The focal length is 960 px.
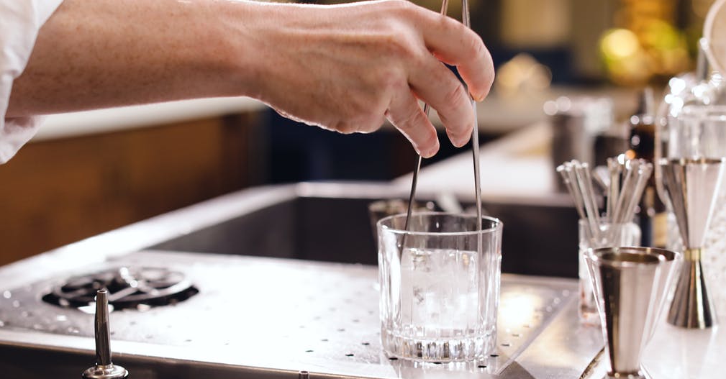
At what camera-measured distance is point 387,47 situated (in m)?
0.78

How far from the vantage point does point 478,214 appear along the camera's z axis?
0.88m

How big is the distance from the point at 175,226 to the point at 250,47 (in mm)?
895

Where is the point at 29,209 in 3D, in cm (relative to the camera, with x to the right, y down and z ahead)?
(-126, 8, 365)

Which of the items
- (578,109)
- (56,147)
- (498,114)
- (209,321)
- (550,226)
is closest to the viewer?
(209,321)

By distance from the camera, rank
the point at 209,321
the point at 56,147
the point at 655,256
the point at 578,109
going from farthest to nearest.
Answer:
the point at 56,147 > the point at 578,109 > the point at 209,321 > the point at 655,256

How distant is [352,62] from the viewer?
2.55 ft

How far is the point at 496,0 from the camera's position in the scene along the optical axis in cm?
808

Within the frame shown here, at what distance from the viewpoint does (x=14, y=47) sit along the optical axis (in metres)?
0.73

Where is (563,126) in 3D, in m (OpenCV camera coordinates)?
(0.49, -0.15, 2.37)

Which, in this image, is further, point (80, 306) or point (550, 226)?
point (550, 226)

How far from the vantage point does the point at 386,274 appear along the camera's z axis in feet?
2.93

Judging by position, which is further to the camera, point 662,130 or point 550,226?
point 550,226

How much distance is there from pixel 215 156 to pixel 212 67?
469 cm

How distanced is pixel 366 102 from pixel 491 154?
2143 mm

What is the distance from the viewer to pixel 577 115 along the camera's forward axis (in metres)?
2.39

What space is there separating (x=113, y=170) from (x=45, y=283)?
3.09m

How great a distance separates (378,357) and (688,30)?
8.81 meters

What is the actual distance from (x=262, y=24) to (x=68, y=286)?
1.83ft

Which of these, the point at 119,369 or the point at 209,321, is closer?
the point at 119,369

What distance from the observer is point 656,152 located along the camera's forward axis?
4.15ft

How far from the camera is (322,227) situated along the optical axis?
1975mm

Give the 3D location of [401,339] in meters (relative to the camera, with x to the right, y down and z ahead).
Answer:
(0.04, 0.14, 0.90)
